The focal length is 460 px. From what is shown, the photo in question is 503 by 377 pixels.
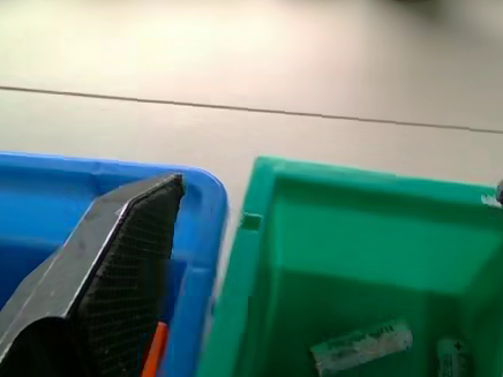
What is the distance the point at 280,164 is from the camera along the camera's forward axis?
18.8 cm

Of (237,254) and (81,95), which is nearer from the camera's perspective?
(237,254)

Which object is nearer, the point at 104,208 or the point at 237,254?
the point at 104,208

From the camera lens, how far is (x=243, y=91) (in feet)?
1.079

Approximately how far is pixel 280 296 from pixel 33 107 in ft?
0.695

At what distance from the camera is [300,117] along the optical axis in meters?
0.313

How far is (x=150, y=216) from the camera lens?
0.083 meters

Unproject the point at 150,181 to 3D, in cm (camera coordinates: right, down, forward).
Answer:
(-2.0, -0.1, 9.0)

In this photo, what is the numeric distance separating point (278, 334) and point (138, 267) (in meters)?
0.161

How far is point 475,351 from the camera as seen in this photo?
0.211m

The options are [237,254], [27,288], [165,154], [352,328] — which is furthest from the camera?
[165,154]

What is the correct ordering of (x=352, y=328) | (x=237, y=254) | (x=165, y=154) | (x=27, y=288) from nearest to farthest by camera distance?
(x=27, y=288) < (x=237, y=254) < (x=352, y=328) < (x=165, y=154)

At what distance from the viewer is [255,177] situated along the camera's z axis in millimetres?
185

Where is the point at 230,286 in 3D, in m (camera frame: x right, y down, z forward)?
(-0.007, 0.035, 0.165)

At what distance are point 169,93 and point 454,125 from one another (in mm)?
203

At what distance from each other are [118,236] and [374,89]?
0.296 m

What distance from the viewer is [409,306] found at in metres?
0.231

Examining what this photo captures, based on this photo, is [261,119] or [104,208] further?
[261,119]

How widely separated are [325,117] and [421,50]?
120 mm

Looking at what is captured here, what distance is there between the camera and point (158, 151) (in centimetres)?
29.0

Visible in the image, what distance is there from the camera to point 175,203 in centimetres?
9.6

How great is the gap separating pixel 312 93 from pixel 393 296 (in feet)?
0.527

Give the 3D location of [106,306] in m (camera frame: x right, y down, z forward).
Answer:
(-0.020, 0.017, 0.066)
